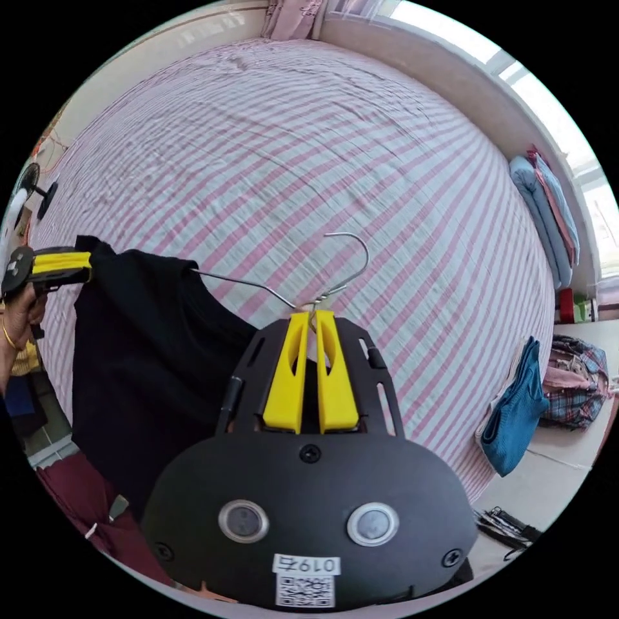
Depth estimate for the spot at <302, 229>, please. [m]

Approximately 0.236 m.

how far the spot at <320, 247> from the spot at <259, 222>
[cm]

~9.3 cm

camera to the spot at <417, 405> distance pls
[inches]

Close to 9.8 in.

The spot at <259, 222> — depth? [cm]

Its depth is about 22.8 cm.

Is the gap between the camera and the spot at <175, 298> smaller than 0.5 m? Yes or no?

yes

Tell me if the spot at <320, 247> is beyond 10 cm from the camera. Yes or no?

yes

